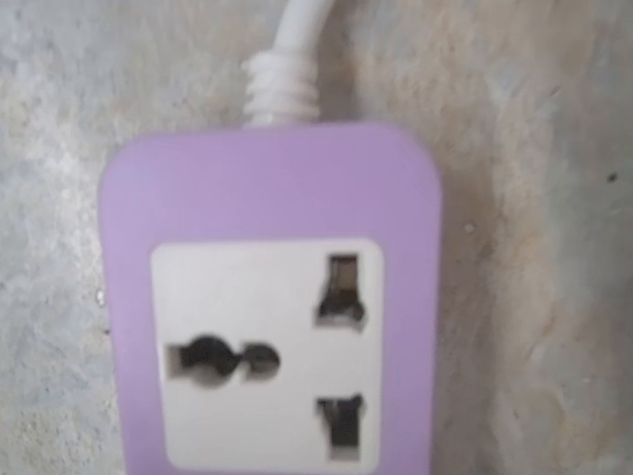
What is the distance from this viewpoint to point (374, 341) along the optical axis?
0.228ft

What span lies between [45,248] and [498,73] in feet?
0.336

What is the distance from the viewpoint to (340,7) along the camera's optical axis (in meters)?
0.101

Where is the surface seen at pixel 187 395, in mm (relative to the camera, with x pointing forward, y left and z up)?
(69, 20, -23)

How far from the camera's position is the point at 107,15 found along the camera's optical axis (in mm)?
103

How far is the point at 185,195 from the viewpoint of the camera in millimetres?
71

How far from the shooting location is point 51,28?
103 millimetres

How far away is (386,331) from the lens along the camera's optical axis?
0.069m

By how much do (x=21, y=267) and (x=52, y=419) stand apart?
35mm

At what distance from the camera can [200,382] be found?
0.228ft

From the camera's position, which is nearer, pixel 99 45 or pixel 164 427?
pixel 164 427

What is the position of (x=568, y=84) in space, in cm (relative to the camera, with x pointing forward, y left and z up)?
(10.0, -4.9, 2.7)

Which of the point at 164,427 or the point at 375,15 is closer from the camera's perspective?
the point at 164,427

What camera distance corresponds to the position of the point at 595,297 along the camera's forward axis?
0.101m

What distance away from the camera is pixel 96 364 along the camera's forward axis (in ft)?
0.347

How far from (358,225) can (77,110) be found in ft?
0.233

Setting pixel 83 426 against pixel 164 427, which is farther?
pixel 83 426

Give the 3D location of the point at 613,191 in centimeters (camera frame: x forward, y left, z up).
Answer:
(10.0, -5.9, 0.8)

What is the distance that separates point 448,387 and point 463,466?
0.018 meters

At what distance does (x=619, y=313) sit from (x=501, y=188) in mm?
35
